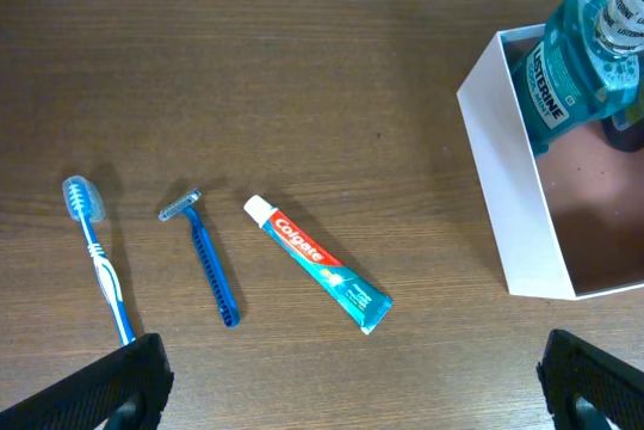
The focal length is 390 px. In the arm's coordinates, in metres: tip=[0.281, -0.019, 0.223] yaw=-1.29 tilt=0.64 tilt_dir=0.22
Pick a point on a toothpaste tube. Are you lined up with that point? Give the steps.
Toothpaste tube: at (364, 302)
Spot straight below the gripper: (345, 308)
Gap right in the image ≈ 0.015 m
Gap up in the image ≈ 0.005 m
Image right, in the arm's axes = (cos(yaw), sin(yaw)) = (cos(-1.29), sin(-1.29)) = (0.277, -0.961)
Image up, in the arm's axes = (-sin(yaw), cos(yaw)) = (0.961, 0.277)
Move = gap right × image right + gap up × image up = 0.015 × (0.277, -0.961) + 0.005 × (0.961, 0.277) = (0.009, -0.013) m
Goal = tip + move = (0.281, -0.019) + (0.009, -0.013) = (0.290, -0.032) m
Distance to move = √(0.009² + (-0.013)²) = 0.016 m
Lined up (within 0.02 m)? 0.016 < 0.02, so yes
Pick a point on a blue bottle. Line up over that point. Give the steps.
Blue bottle: at (576, 75)
Spot straight below the gripper: (345, 308)
Gap right in the image ≈ 0.137 m
Gap up in the image ≈ 0.144 m
Image right, in the arm's axes = (cos(yaw), sin(yaw)) = (cos(-1.29), sin(-1.29)) = (0.277, -0.961)
Image up, in the arm's axes = (-sin(yaw), cos(yaw)) = (0.961, 0.277)
Move = gap right × image right + gap up × image up = 0.137 × (0.277, -0.961) + 0.144 × (0.961, 0.277) = (0.176, -0.092) m
Goal = tip + move = (0.281, -0.019) + (0.176, -0.092) = (0.457, -0.111) m
Distance to move = √(0.176² + (-0.092)²) = 0.199 m
Lined up already (within 0.02 m)? 0.199 ≥ 0.02, so no
